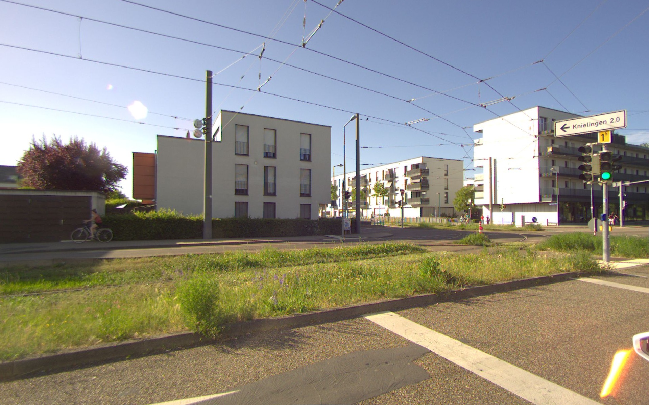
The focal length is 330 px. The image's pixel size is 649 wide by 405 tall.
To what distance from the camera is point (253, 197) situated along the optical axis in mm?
25912

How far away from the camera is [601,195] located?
51.9 m

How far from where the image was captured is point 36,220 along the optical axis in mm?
16770

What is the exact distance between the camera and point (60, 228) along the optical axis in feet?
56.3

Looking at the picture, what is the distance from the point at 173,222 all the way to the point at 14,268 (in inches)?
456

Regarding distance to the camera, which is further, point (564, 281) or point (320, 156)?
point (320, 156)

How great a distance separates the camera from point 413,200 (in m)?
70.4

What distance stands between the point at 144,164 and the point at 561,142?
182ft

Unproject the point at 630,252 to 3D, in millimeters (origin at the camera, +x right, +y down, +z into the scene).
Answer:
(10189, 1530, 11154)

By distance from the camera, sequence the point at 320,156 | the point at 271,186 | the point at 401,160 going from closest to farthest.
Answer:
the point at 271,186 < the point at 320,156 < the point at 401,160

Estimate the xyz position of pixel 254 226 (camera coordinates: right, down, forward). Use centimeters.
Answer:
(-481, 137, 2199)

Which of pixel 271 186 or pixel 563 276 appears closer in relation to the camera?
pixel 563 276

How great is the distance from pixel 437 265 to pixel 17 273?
9.53 meters

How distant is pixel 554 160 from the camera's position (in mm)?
49411

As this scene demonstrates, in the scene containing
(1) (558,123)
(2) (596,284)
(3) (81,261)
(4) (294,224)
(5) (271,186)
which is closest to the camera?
(2) (596,284)

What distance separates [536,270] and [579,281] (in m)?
0.74

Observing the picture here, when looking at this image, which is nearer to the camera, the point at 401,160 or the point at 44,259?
the point at 44,259

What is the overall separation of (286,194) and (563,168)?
45.7 meters

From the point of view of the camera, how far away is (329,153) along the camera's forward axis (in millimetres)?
29544

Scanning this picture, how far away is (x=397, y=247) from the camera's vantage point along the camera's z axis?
1208cm

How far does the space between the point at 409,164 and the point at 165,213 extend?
200 ft

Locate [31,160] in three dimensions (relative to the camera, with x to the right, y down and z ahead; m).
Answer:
(-19.83, -2.86, 22.36)

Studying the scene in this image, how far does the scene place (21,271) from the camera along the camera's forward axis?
7.97m
